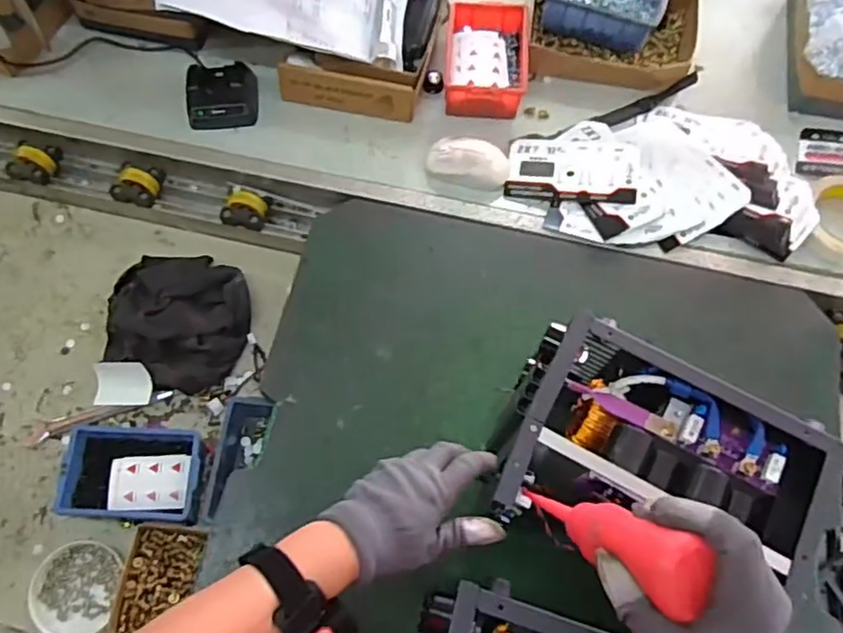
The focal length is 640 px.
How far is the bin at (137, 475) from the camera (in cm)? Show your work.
Edge pixels: (58, 477), (201, 484)
Real size ≈ 15.7 cm
Size in pixels = √((201 − 58)² + (484 − 477)²) = 143 px
Depth = focal length × real size ÷ size in pixels = 640 × 15.7 ÷ 143 = 70.3 cm
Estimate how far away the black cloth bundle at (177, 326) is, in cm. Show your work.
Edge pixels: (105, 326), (250, 326)
Real size ≈ 17.8 cm
Size in pixels = 250 − 105 = 145 px
Depth = focal length × real size ÷ size in pixels = 640 × 17.8 ÷ 145 = 78.6 cm
